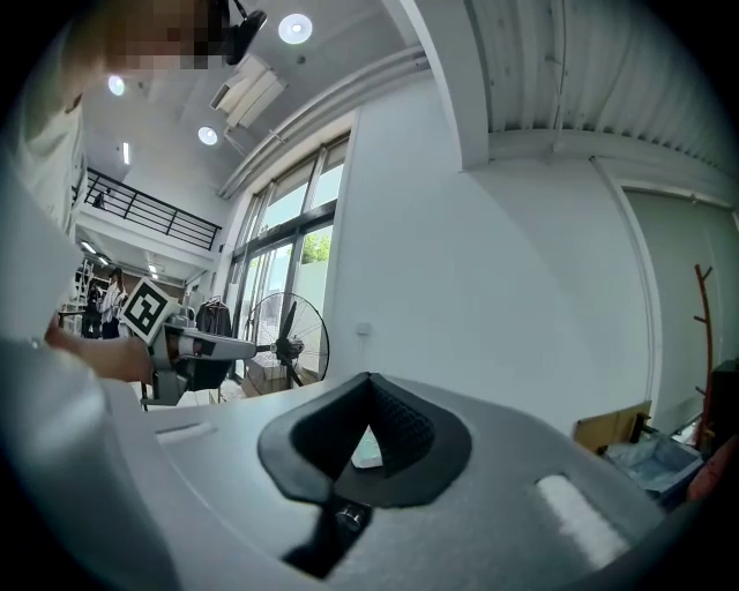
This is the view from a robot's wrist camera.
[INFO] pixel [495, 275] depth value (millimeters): 847
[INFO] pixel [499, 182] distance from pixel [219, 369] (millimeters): 1535
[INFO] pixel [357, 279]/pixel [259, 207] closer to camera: pixel [357, 279]
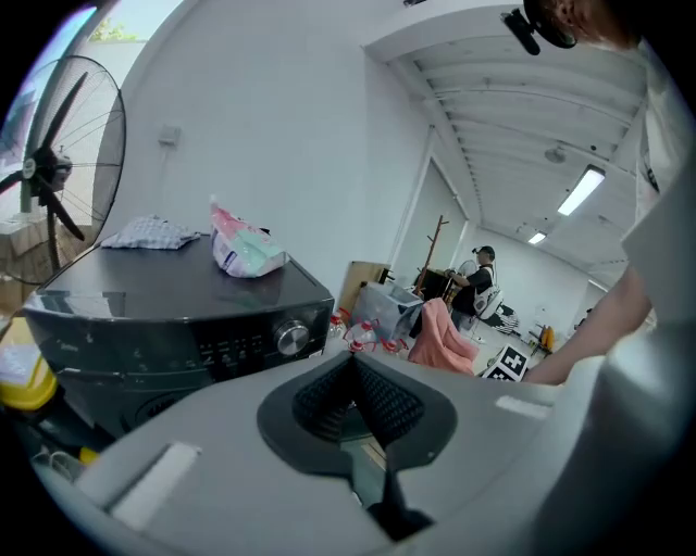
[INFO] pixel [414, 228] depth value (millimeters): 2242
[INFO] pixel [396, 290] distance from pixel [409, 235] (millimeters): 906
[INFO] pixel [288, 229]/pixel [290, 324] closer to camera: pixel [290, 324]
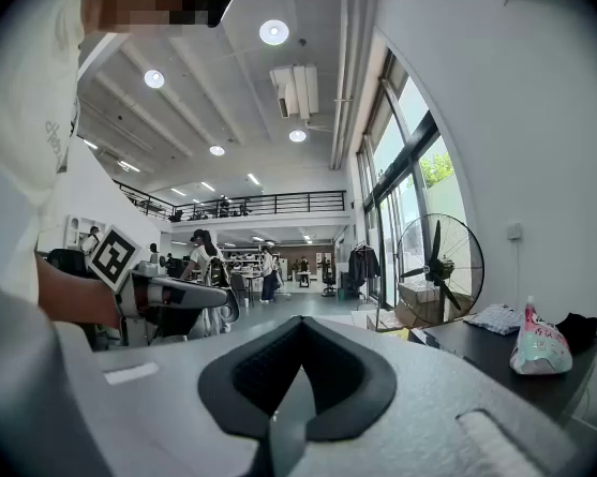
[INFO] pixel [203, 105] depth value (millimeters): 3173
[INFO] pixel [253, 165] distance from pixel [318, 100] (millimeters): 2862
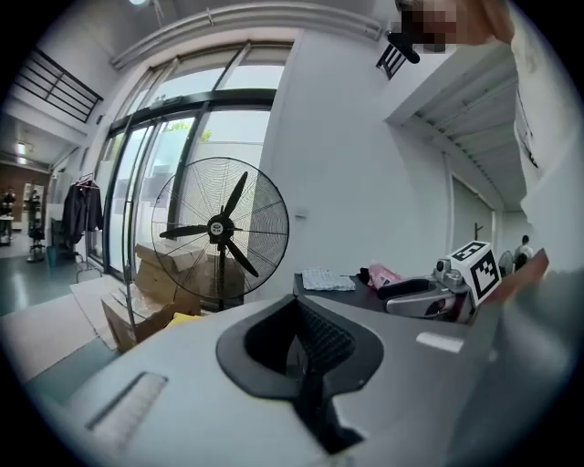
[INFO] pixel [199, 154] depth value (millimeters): 1241
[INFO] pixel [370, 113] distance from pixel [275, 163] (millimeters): 1166
